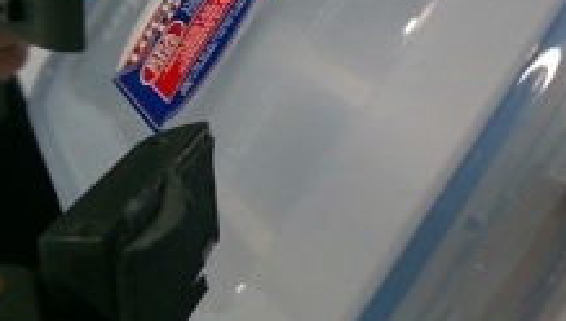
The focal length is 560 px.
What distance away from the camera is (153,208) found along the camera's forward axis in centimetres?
7.5

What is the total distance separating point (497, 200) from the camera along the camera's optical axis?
7.4cm

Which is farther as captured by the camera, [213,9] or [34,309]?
[213,9]

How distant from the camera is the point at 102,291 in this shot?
0.066 meters

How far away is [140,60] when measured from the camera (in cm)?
16.2

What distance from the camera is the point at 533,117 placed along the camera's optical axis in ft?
0.232

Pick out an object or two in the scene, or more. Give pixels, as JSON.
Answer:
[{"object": "box", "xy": [370, 115]}]

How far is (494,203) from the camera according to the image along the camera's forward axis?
2.91 inches

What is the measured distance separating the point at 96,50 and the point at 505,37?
14.5 centimetres

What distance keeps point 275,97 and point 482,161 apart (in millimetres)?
51

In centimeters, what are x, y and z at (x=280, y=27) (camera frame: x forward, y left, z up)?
(11.9, 0.0, 2.8)

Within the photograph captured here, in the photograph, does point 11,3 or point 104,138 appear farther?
point 11,3

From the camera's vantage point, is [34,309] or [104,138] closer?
[34,309]

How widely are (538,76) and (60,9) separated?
0.157m

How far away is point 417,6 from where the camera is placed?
3.65 inches

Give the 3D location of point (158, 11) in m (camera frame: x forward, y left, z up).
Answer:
(0.165, 0.034, 0.042)

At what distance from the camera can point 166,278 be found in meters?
0.075
